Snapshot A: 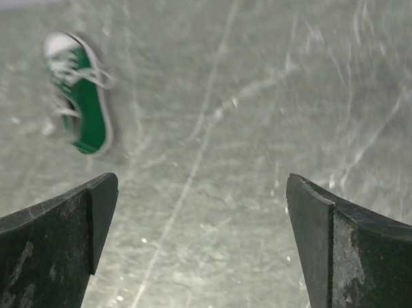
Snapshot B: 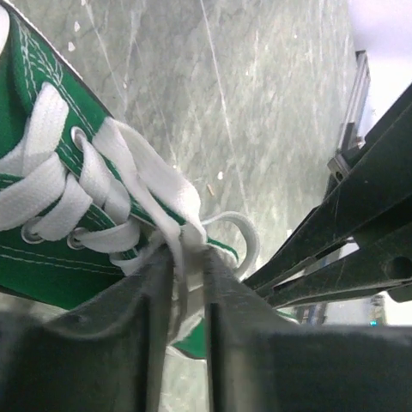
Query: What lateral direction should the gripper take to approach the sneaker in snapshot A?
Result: left
